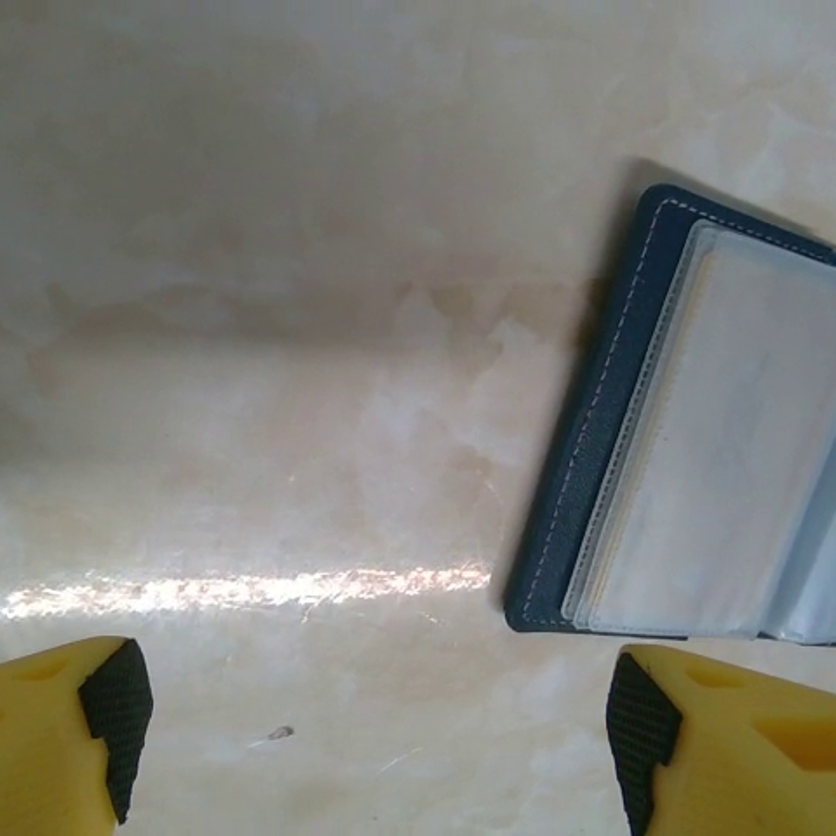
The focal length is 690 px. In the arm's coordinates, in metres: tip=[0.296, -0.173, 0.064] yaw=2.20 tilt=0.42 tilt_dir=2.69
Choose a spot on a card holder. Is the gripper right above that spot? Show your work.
Card holder: pixel (694, 504)
Spot straight below the gripper: (284, 529)
Error right in the image ≈ 0.096 m
Error up in the image ≈ -0.003 m
Image right, in the arm's axes = (cos(yaw), sin(yaw)) = (cos(2.20), sin(2.20)) = (-0.589, 0.808)
Image up, in the arm's axes = (-sin(yaw), cos(yaw)) = (-0.808, -0.589)
Move = error right × image right + error up × image up = 0.096 × (-0.589, 0.808) + (-0.003) × (-0.808, -0.589) = (-0.054, 0.079) m
Goal = tip + move = (0.296, -0.173) + (-0.054, 0.079) = (0.242, -0.094) m
Length of the move = √((-0.054)² + 0.079²) = 0.096 m
Lined up (within 0.02 m)? 0.096 ≥ 0.02, so no
